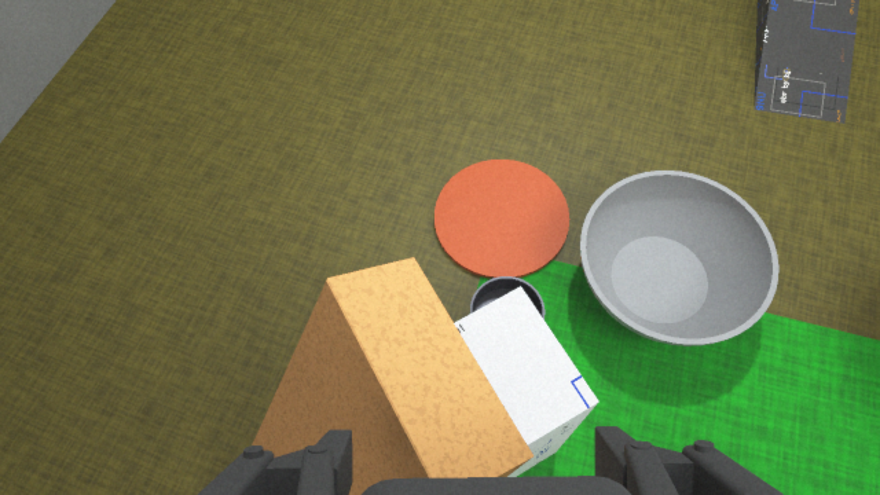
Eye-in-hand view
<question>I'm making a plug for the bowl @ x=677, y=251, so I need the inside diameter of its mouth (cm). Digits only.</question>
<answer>10.9</answer>
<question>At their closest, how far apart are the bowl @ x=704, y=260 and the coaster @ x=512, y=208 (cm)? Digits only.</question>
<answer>2.6</answer>
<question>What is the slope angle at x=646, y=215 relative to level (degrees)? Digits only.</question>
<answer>53</answer>
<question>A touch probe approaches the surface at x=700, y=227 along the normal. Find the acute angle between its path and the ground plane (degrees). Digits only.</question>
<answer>36</answer>
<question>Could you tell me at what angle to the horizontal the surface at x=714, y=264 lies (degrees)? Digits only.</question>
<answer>49</answer>
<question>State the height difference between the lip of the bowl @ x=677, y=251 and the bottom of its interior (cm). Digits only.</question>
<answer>4.1</answer>
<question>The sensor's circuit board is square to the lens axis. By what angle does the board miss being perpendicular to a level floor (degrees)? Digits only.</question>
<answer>64</answer>
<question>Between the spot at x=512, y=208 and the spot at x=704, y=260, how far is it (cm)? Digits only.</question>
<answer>13.3</answer>
